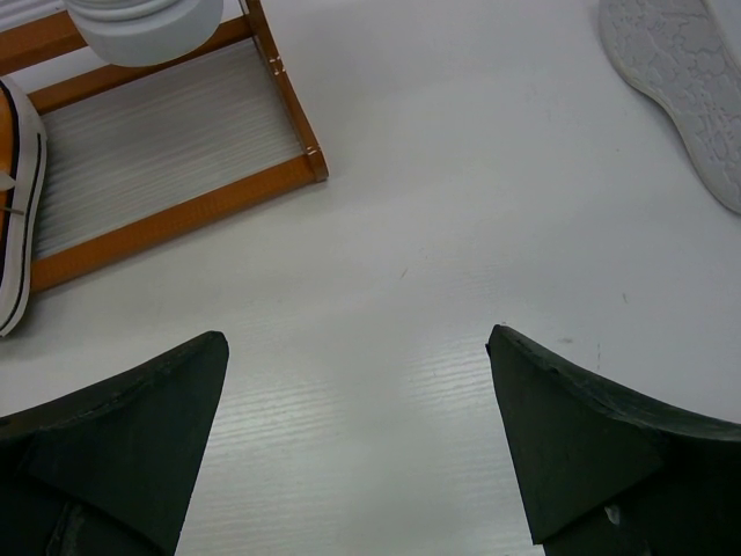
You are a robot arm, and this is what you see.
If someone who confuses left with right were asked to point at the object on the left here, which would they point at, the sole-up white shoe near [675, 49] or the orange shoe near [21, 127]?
The sole-up white shoe
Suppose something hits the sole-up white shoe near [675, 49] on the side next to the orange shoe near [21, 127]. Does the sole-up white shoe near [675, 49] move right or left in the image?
Right
